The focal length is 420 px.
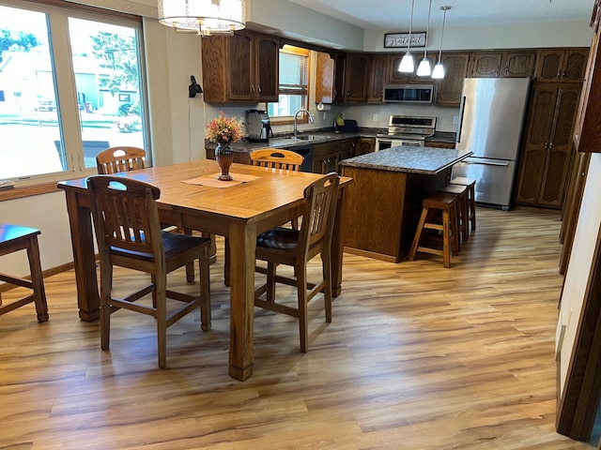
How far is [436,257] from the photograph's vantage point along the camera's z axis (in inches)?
157

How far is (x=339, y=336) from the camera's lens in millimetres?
2578

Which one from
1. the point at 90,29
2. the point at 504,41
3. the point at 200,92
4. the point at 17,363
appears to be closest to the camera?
the point at 17,363

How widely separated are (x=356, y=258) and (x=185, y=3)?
8.34 feet

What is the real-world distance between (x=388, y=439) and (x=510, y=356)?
104 centimetres

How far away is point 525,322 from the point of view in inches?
110

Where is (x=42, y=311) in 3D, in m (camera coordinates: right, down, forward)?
(-1.58, 0.53, 2.60)

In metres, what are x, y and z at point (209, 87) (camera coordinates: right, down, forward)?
(-0.92, -1.40, 4.31)

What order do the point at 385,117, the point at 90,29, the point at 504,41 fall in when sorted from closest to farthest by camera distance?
the point at 90,29
the point at 504,41
the point at 385,117

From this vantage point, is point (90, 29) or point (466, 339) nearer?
point (466, 339)

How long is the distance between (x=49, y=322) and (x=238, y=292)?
1.40 meters

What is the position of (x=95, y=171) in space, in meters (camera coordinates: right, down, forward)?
(-1.71, -0.45, 3.54)

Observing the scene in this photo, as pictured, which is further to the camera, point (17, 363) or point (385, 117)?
point (385, 117)

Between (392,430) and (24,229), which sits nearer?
(392,430)

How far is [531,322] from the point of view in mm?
2809

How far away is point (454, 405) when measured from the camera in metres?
2.00

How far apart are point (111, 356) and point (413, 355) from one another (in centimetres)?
166

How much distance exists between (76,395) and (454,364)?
193cm

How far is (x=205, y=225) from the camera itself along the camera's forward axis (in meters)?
2.08

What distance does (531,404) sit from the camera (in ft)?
6.64

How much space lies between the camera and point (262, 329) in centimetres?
264

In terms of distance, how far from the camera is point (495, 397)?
206 cm

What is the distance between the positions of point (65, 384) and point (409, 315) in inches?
80.7
